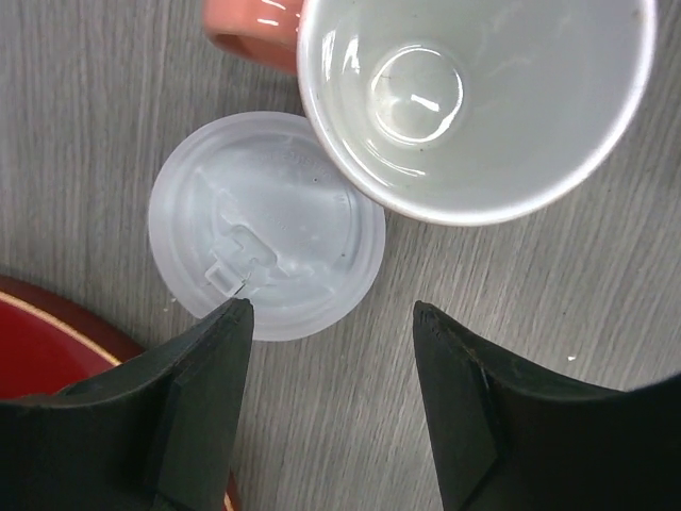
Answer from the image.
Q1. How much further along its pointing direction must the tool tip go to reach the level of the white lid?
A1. Estimated 4.3 cm.

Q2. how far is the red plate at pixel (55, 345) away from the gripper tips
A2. Looks like 13.9 cm.

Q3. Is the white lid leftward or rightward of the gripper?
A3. Left, I think.

